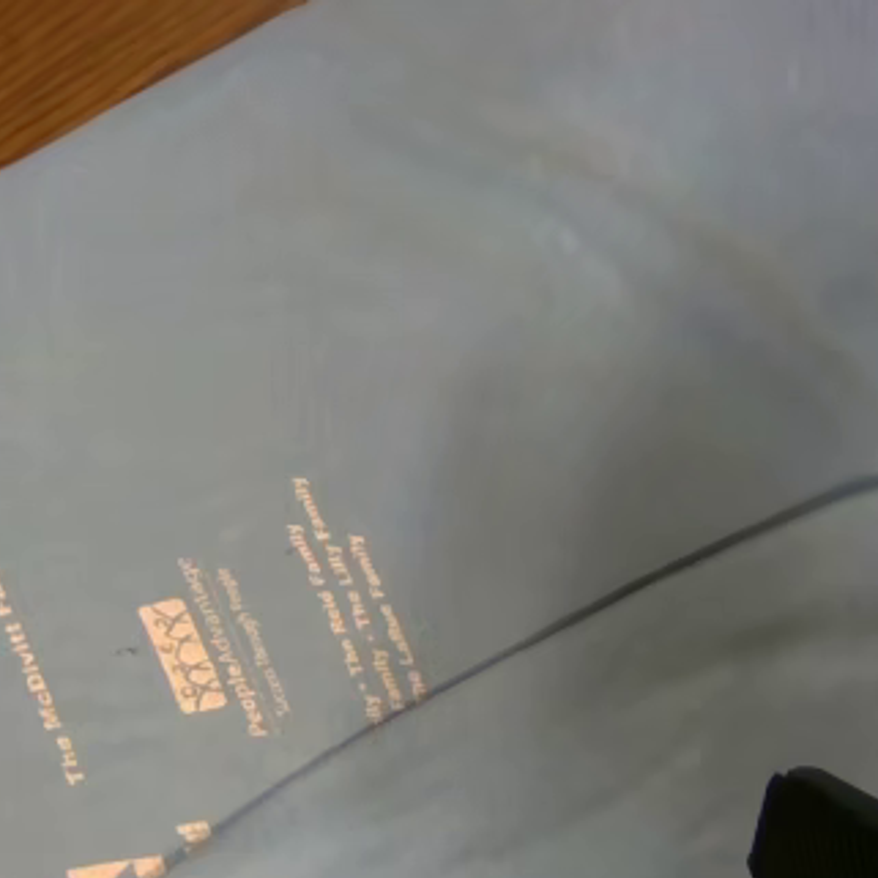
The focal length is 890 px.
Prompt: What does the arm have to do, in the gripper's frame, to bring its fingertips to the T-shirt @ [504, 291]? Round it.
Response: 5 cm right, 2 cm up, 19 cm forward

